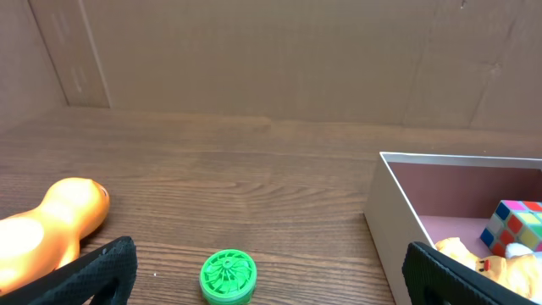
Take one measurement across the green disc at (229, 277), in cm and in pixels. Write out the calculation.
True size ≈ 4.9 cm
Opposite edges: (200, 277), (256, 277)
Size in the image = 256 − 200 = 56 px
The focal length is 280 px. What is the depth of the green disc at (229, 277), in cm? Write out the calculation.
Depth = focal length × true size / size in the image = 280 × 4.9 / 56 = 24.5 cm
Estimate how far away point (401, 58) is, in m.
0.527
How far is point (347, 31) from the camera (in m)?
0.510
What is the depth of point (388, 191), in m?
0.279
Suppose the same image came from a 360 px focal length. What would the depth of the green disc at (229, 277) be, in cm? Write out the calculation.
Depth = focal length × true size / size in the image = 360 × 4.9 / 56 = 31.5 cm
